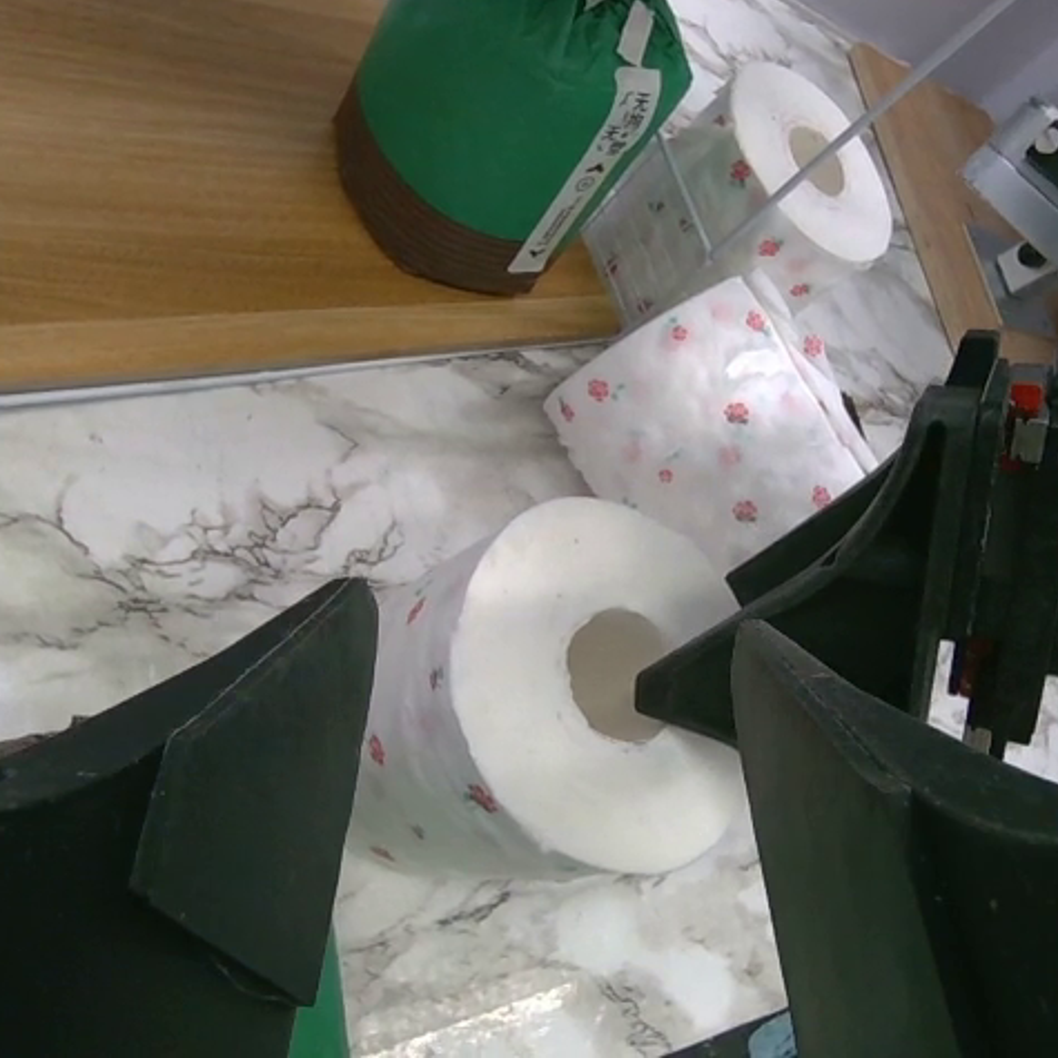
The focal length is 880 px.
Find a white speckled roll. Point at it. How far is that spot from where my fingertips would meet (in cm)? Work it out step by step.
Where the fingertips would meet: pixel (543, 644), depth ≈ 14.9 cm
White speckled roll: pixel (513, 762), depth ≈ 21.7 cm
Ahead = object depth − fingertip depth = 21.7 − 14.9 = 6.8 cm
Right of the fingertips ≈ -1.0 cm
Down from the fingertips ≈ 3.8 cm
Distance = √(ahead² + right² + down²) = √(6.8² + (-1.0)² + 3.8²) = 7.9 cm
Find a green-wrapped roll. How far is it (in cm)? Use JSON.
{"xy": [497, 105], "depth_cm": 31.0}
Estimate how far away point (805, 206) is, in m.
0.39
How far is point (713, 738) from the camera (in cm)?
24.0
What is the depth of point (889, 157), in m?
0.73
